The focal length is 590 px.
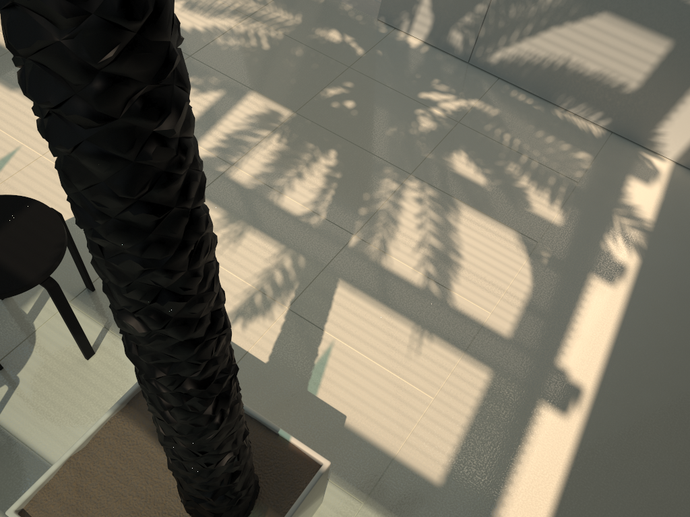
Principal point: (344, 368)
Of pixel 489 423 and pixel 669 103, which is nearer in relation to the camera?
pixel 489 423

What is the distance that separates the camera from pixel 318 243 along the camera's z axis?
4.23 meters

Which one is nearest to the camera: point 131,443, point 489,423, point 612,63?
point 131,443

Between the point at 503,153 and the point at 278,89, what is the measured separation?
78.2 inches

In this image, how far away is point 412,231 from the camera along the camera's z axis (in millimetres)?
4373

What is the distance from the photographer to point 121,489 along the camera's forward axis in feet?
8.59

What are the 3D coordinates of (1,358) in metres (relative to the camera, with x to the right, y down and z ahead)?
(-2.07, -0.06, 3.54)

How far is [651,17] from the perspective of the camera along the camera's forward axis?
4576 mm

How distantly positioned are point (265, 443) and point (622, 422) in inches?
92.7

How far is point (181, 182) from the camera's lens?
1.00 metres

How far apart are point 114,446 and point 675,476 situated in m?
3.22

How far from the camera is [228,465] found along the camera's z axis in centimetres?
201

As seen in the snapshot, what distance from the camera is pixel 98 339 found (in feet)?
12.0

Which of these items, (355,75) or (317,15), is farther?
(317,15)

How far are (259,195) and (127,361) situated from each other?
5.37 ft

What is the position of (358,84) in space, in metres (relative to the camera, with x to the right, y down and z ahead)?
(0.12, -2.50, 5.17)

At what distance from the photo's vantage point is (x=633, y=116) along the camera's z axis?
16.5 feet

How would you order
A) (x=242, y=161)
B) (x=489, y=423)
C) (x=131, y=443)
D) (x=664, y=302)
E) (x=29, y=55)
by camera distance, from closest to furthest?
(x=29, y=55) < (x=131, y=443) < (x=489, y=423) < (x=664, y=302) < (x=242, y=161)

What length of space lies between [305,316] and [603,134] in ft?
10.9

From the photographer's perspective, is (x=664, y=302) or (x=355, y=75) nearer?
(x=664, y=302)

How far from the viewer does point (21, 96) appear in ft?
15.3

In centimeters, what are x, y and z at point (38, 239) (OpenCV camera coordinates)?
(-159, -66, 305)

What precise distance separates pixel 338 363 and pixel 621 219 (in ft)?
8.75
